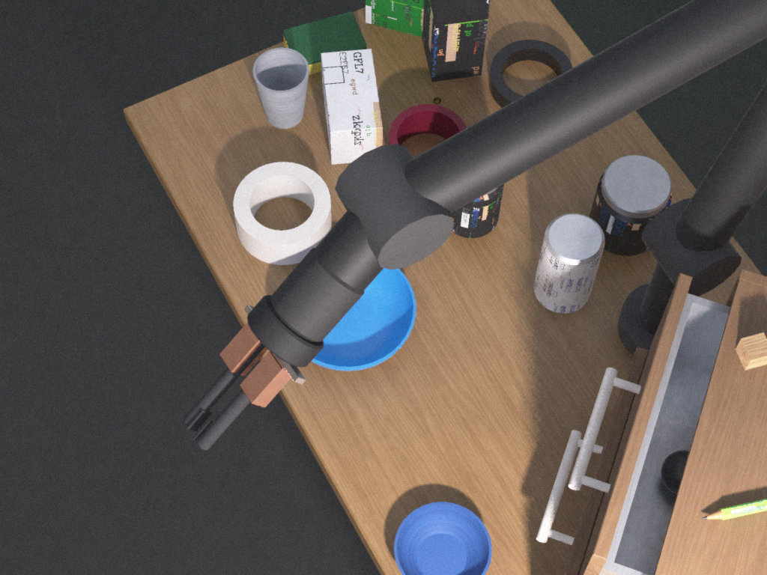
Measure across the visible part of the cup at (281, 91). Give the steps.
Real size ~ 10.0 cm
Edge pixels: (281, 48), (281, 128)
Size in the image = 128 - 48 = 80 px
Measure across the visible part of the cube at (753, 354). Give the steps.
Real size ~ 2.7 cm
Edge pixels: (749, 336), (757, 366)
Size in the image = sqrt((757 - 749)**2 + (366 - 336)**2) = 31 px
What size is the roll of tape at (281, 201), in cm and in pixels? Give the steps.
Real size ~ 12.3 cm
Edge pixels: (280, 162), (285, 264)
Size in the image = sqrt((285 - 280)**2 + (264 - 162)**2) = 102 px
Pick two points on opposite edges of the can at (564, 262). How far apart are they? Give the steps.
Real size ~ 6.4 cm
Edge pixels: (540, 256), (596, 270)
Size in the image = sqrt((596 - 540)**2 + (270 - 256)**2) = 58 px
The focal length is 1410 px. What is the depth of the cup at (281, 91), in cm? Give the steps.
Depth = focal length * real size / size in the image = 1410 * 10.0 / 80 = 176.2 cm
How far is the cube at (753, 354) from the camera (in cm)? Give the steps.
Depth = focal length * real size / size in the image = 1410 * 2.7 / 31 = 122.8 cm
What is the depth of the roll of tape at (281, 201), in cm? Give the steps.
Depth = focal length * real size / size in the image = 1410 * 12.3 / 102 = 170.0 cm
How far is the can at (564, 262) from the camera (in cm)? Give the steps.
Depth = focal length * real size / size in the image = 1410 * 6.4 / 58 = 155.6 cm
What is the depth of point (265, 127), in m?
1.748
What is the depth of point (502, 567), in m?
1.482
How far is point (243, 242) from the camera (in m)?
1.654
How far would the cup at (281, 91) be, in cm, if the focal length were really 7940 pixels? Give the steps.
Depth = focal length * real size / size in the image = 7940 * 10.0 / 80 = 992.5 cm
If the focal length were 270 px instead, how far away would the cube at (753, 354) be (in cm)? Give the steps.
Depth = focal length * real size / size in the image = 270 * 2.7 / 31 = 23.5 cm
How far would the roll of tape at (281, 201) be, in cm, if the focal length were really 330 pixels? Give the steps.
Depth = focal length * real size / size in the image = 330 * 12.3 / 102 = 39.8 cm
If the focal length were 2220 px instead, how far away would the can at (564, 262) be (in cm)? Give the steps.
Depth = focal length * real size / size in the image = 2220 * 6.4 / 58 = 245.0 cm
